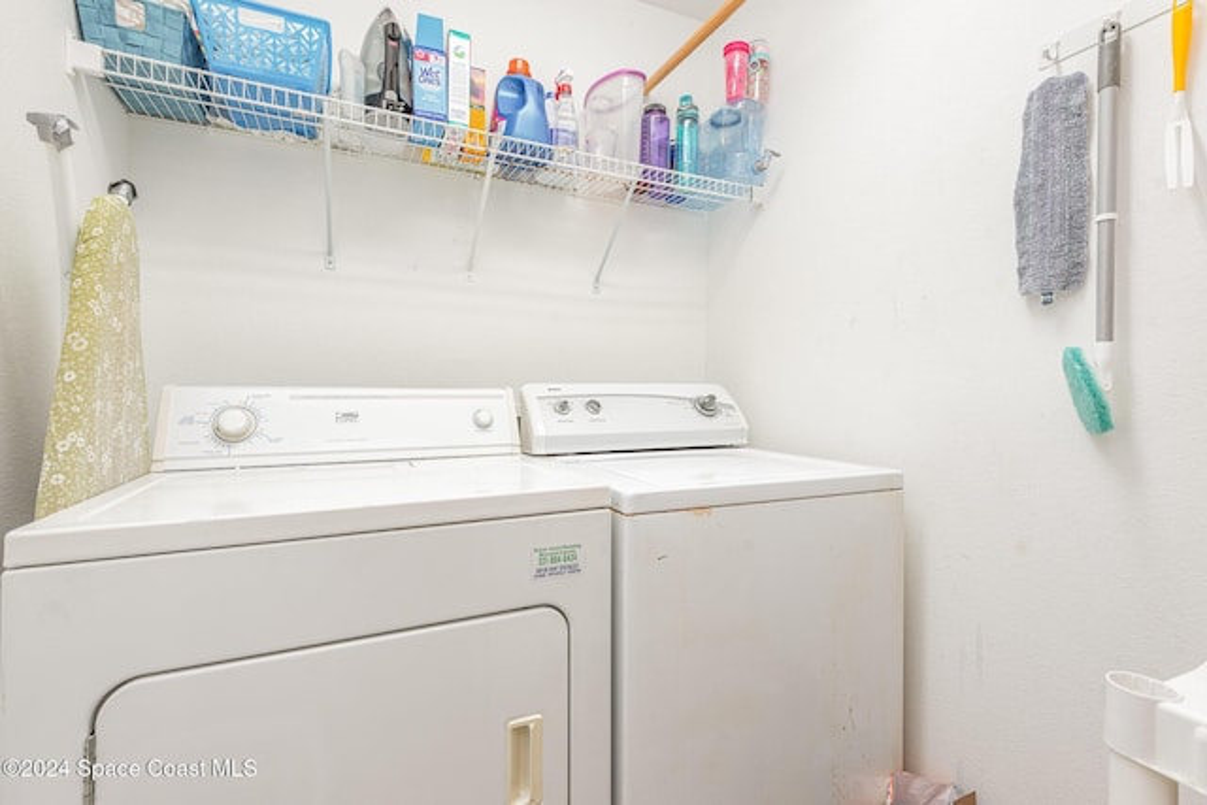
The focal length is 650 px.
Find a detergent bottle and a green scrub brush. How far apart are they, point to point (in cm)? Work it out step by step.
Detergent bottle: pixel (521, 106), depth ≈ 139.3 cm
Green scrub brush: pixel (1106, 219), depth ≈ 94.1 cm
Offset in the image plane ≈ 97.2 cm
Depth offset = 139.3 - 94.1 = 45.2 cm
Distance = sqrt(offset in the image plane^2 + depth offset^2) = sqrt(97.2^2 + 45.2^2) = 107.2 cm
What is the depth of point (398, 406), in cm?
129.6
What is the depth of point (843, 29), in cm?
139.2
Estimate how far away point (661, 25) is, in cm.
180.2
